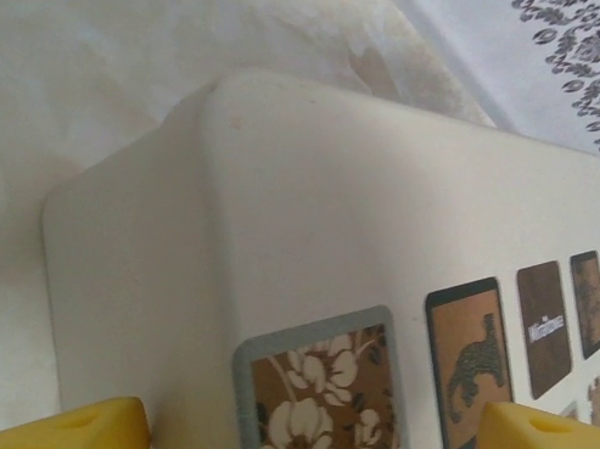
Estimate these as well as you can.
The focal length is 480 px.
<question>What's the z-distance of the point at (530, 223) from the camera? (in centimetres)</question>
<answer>15.2 cm from the camera.</answer>
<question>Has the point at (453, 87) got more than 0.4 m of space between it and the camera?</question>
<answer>no</answer>
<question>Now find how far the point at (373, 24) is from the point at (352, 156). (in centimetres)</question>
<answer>My estimate is 19.5 cm.</answer>
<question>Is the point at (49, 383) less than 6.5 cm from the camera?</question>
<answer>no</answer>
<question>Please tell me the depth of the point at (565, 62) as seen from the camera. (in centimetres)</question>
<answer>35.4 cm.</answer>
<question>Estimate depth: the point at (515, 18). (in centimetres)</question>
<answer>32.8 cm or so.</answer>
